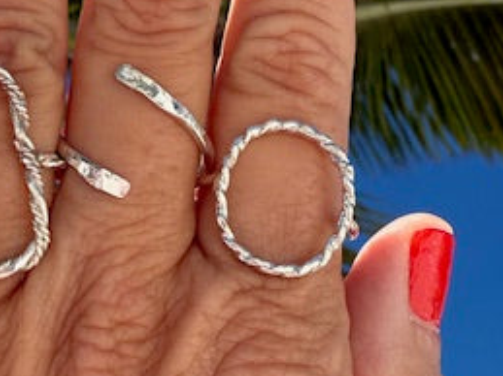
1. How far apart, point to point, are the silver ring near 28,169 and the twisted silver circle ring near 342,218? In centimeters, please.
4.1 centimeters
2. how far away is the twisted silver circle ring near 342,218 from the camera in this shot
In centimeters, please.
20.4 centimeters
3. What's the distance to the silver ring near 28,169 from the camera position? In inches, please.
8.1 inches
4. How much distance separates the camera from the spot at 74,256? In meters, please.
0.206 meters
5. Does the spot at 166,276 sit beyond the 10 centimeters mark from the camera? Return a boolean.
true
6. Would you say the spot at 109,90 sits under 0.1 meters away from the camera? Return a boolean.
false
